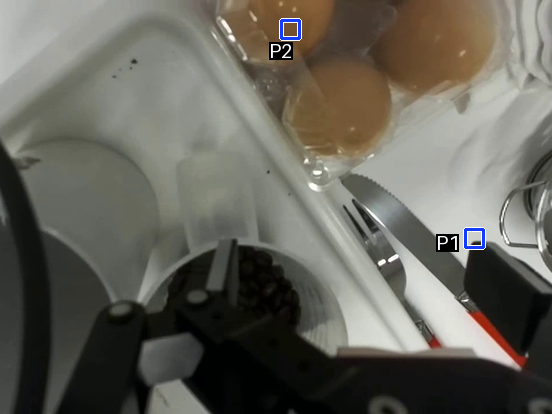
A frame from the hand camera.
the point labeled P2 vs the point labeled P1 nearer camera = point labeled P2
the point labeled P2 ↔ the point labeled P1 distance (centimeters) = 18
